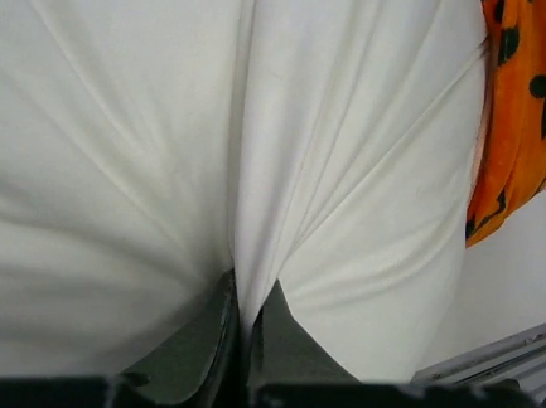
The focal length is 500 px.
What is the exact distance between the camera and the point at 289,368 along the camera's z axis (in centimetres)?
7.9

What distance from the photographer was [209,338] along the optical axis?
0.306 ft

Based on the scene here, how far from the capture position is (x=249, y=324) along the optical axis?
4.05 inches

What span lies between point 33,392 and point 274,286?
99 mm

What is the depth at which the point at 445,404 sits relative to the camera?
0.105ft

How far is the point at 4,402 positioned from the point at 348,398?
0.02 m

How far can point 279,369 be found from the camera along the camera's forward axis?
0.08 meters

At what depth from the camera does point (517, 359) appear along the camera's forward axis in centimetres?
65.6

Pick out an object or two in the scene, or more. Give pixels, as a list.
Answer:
- pillow (124, 107)
- pillowcase (532, 69)

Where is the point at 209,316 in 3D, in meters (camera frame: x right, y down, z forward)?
(-0.014, 0.024, 0.106)

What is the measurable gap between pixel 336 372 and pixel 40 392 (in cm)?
5.3

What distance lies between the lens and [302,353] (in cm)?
8.6

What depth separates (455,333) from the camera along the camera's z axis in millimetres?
582

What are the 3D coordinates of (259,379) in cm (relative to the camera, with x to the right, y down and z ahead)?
(-0.2, 2.7, 7.5)
